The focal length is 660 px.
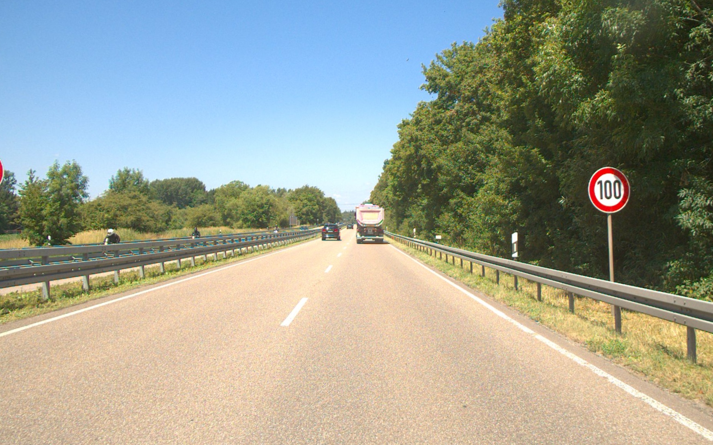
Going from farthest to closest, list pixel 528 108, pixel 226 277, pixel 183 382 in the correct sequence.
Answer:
pixel 226 277
pixel 528 108
pixel 183 382

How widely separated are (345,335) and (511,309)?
4422 mm

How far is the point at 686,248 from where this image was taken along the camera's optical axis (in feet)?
40.8

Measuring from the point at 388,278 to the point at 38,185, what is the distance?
3619 centimetres

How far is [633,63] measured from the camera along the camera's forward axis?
42.2 ft

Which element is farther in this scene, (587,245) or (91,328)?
(587,245)

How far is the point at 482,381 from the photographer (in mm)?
6605

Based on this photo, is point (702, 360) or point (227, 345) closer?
point (702, 360)

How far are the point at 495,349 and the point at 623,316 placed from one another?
98.7 inches

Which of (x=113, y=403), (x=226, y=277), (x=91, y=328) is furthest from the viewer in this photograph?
(x=226, y=277)

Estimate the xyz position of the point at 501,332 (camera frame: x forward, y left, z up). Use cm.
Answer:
(949, -211, -153)

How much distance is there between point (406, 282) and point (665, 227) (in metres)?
7.02

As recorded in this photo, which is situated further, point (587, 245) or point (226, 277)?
point (226, 277)

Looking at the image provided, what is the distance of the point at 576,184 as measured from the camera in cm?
1384

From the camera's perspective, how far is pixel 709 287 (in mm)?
10767

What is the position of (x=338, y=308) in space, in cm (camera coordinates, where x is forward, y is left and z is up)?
(1213, 33, -152)

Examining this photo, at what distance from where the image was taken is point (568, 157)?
16.1 meters

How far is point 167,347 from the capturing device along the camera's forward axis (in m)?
8.14

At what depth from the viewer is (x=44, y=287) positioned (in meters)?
15.1

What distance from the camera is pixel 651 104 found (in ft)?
40.6

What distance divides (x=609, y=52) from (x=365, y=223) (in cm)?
4631

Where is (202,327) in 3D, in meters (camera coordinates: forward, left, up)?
(9.83, 2.30, -1.50)

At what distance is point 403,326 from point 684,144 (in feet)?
23.3
